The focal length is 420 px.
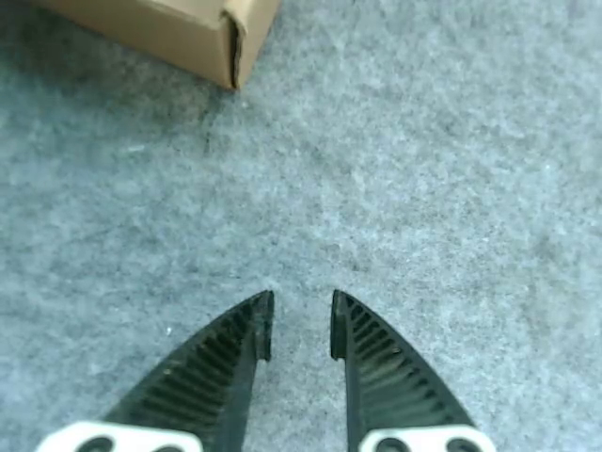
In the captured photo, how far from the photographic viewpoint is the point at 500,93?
0.152 m

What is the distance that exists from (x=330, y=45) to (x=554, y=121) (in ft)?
0.279

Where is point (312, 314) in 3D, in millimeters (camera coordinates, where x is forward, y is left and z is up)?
(134, 0, -28)

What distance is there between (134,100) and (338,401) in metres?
0.114

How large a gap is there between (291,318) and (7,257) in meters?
0.085

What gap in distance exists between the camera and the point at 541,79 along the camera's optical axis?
15.5 cm

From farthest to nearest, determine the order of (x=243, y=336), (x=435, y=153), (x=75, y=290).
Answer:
(x=435, y=153) > (x=75, y=290) > (x=243, y=336)

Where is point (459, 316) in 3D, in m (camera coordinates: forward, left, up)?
(0.141, -0.049, -0.030)

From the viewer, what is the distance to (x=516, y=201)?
148mm

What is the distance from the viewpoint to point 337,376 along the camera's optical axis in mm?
134

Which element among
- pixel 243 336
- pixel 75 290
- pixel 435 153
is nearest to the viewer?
pixel 243 336

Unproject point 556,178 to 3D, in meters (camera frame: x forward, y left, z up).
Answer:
(0.151, -0.087, 0.017)

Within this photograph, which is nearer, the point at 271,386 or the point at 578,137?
the point at 271,386

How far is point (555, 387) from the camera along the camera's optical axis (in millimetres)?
144

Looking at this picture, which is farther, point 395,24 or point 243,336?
point 395,24

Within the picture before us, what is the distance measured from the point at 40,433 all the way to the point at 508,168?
16.8 cm

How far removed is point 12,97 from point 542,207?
0.175 m

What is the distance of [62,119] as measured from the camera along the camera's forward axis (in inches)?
5.09

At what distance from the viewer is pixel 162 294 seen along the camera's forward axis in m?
0.128

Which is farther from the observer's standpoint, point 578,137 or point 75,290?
point 578,137

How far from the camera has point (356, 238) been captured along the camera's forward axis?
0.139m

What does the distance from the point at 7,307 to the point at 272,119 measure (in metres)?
0.096

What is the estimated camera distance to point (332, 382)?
133 mm
